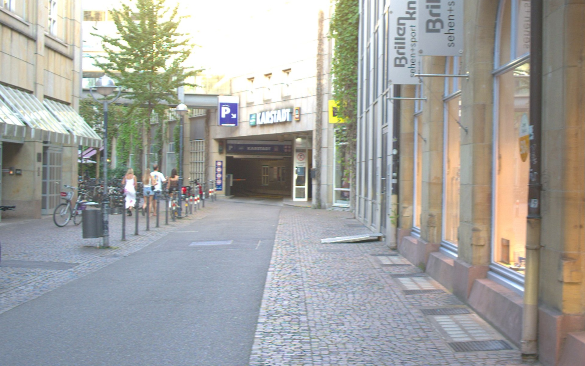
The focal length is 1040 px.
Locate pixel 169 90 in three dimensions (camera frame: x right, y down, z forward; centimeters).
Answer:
(-465, -338, 4017)

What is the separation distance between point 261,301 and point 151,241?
12160 millimetres

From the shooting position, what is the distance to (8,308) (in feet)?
39.4

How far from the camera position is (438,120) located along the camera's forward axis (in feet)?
50.3

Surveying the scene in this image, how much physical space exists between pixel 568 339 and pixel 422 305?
431cm

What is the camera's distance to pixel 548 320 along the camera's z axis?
309 inches

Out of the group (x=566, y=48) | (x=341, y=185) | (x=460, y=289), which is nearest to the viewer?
(x=566, y=48)

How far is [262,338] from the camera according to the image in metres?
9.51

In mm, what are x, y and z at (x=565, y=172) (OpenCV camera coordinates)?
(2006, -48, 7607)

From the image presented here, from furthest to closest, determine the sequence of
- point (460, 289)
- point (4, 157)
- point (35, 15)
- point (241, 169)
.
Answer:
point (241, 169), point (35, 15), point (4, 157), point (460, 289)

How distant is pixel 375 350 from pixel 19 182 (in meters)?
25.0

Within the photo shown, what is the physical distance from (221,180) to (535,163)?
40542mm

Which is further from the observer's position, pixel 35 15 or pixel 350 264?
pixel 35 15

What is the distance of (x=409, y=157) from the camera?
19.6m

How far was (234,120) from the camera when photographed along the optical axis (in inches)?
2050

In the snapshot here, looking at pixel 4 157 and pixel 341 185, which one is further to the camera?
pixel 341 185

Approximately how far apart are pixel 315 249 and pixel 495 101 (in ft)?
31.0

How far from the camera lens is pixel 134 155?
76270 mm

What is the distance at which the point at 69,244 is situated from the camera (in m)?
21.7

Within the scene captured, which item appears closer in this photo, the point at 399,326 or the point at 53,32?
the point at 399,326

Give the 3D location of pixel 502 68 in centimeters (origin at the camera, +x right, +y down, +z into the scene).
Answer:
(227, -118, 1122)

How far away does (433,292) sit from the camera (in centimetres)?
1287

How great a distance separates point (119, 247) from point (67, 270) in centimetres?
510
